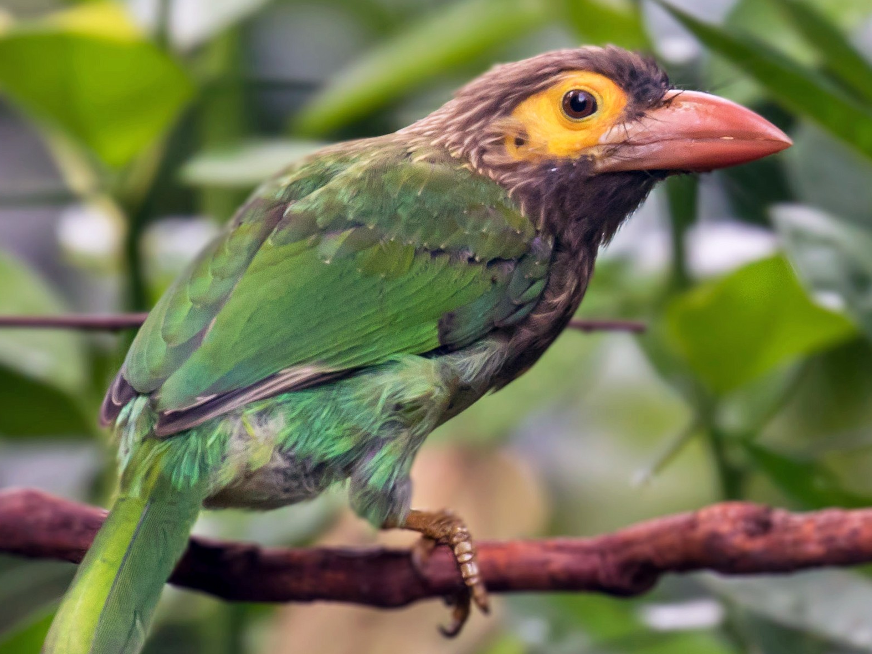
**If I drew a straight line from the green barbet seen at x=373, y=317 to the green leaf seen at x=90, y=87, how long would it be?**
Somewhere around 19.7 cm.

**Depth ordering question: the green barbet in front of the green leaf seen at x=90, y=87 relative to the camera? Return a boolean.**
true

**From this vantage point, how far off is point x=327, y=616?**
About 66.0 cm.

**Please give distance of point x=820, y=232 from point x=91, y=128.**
About 25.2 cm apart.

